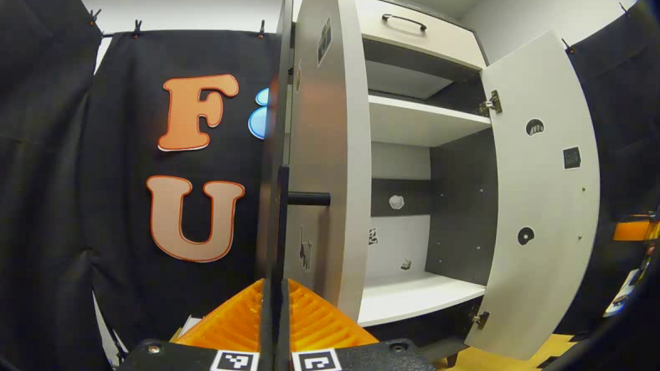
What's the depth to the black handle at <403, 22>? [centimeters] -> Somewhere near 46.0 centimeters.
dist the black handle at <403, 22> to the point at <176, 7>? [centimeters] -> That's roughly 149.9 centimeters.
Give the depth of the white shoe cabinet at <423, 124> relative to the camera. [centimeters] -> Roughly 52.3 centimeters from the viewpoint.
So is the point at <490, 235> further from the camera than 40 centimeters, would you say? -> yes
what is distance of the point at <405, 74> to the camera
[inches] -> Roughly 24.1 inches from the viewpoint.
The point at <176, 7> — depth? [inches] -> I'd say 42.5 inches.
